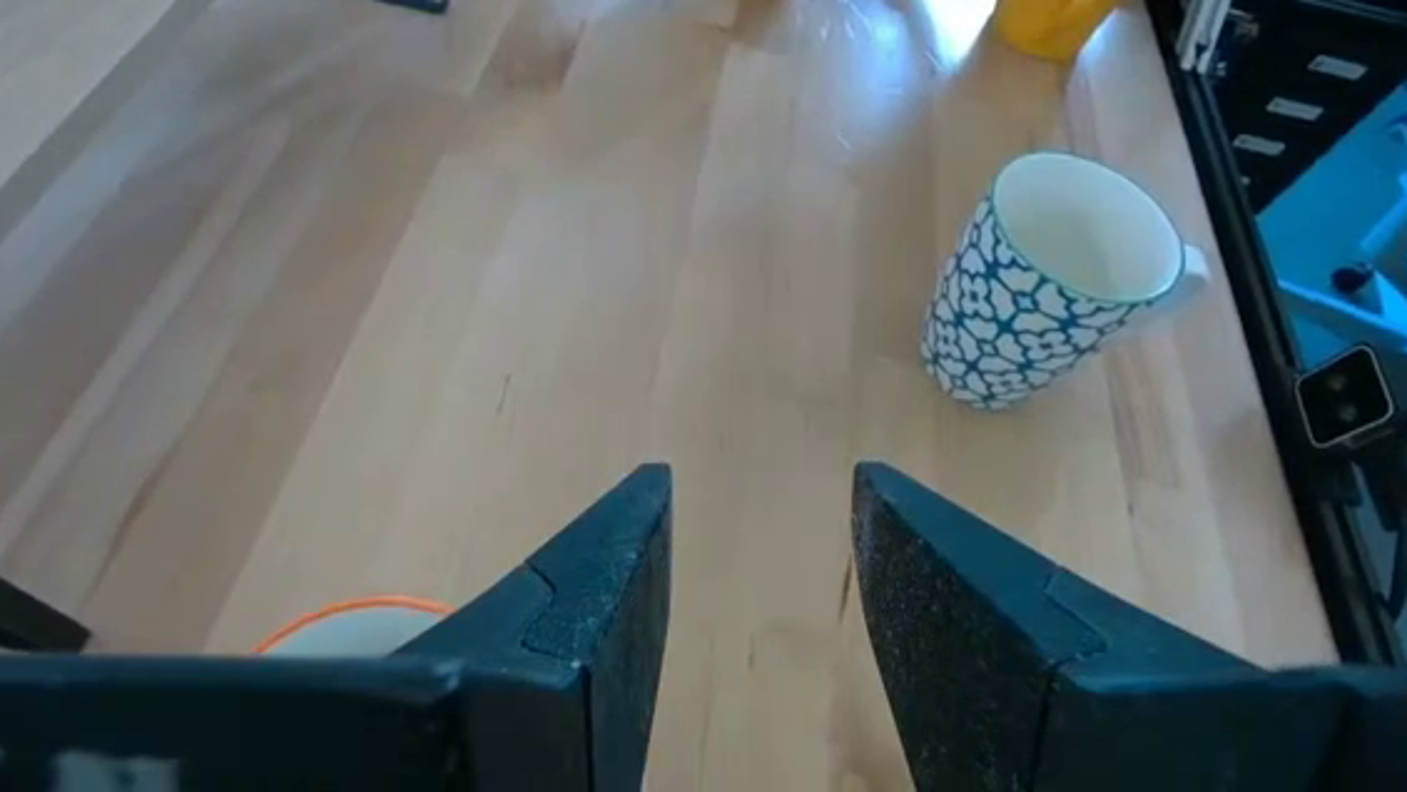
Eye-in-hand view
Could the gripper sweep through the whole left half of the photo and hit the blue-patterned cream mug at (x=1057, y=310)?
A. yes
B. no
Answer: B.
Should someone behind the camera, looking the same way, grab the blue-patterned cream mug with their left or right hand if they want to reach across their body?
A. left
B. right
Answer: A.
